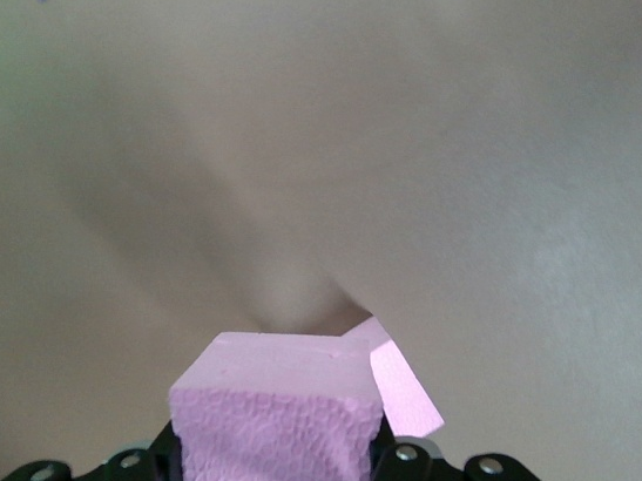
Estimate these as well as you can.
Is the spot at pixel (21, 235) nearer the camera than the spot at pixel (525, 472), or is it the reverse? The spot at pixel (525, 472) is nearer the lens.
Judge whether the spot at pixel (177, 385) lies more than 0.05m away from the camera. Yes
Which lies at the greater depth: the spot at pixel (386, 108) or the spot at pixel (210, 371)? The spot at pixel (386, 108) is further away.
what is distance of the spot at pixel (450, 397) to the camera It's 0.323m away.
What is the true 3D distance from the spot at pixel (177, 385) to the spot at pixel (525, 472)? They're about 0.089m apart.
Is the spot at pixel (561, 150) nearer than 0.1m to the camera or not? No
If you measured straight from the spot at pixel (21, 235) to the spot at pixel (210, 371) with a ruler, what would you get? Best guess: 0.281m.
